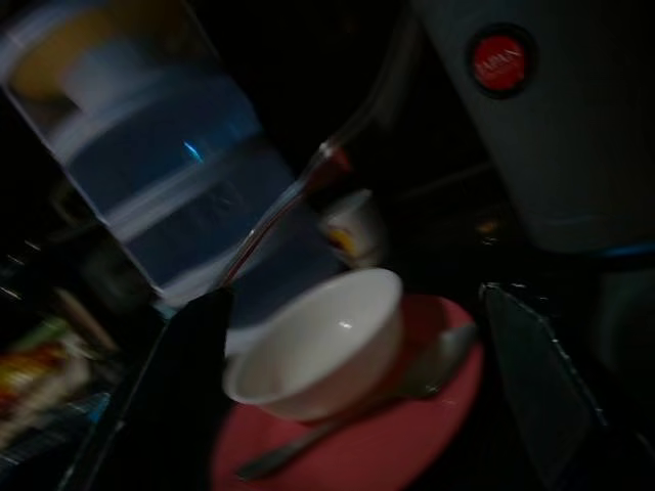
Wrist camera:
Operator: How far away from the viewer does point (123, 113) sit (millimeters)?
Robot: 443mm.
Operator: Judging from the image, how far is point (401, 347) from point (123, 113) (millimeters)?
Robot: 376mm.
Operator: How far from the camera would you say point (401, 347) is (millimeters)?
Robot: 290mm.
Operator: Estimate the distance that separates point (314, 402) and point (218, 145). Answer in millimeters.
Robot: 331mm.
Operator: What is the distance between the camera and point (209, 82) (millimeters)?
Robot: 493mm.
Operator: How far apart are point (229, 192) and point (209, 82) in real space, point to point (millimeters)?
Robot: 135mm.
